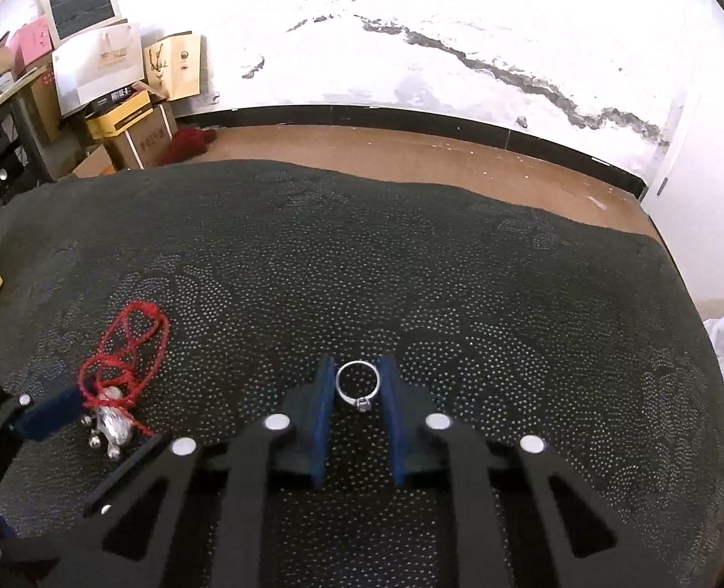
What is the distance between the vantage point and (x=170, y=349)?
5.17 inches

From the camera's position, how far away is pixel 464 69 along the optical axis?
36.80 inches

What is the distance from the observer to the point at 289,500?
0.312ft

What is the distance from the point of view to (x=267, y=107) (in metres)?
1.232

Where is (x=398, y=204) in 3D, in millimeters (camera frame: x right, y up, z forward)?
(24, 58, 194)

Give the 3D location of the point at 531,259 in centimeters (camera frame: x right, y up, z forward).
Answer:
(10.4, 2.1, 16.7)

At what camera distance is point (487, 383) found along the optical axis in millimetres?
123

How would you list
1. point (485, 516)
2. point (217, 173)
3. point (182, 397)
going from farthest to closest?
1. point (217, 173)
2. point (182, 397)
3. point (485, 516)

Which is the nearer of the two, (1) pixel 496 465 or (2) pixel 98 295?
(1) pixel 496 465

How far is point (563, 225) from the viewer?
18.9 centimetres

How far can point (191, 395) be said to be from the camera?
0.118 m

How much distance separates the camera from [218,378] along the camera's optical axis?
0.124 m

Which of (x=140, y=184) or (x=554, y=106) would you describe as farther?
(x=554, y=106)

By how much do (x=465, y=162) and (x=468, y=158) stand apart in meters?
0.042

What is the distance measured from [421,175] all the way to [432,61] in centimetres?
52.2

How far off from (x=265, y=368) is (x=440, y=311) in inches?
3.39

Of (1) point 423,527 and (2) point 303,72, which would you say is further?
(2) point 303,72

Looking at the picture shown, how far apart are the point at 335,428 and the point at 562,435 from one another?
10.2 cm

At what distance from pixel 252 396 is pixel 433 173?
1.060m

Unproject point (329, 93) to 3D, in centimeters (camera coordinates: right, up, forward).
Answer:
(-14.4, 88.8, 114.6)

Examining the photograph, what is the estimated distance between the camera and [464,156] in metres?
1.103

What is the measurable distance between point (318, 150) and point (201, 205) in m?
1.056

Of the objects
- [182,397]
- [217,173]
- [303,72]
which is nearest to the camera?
[182,397]
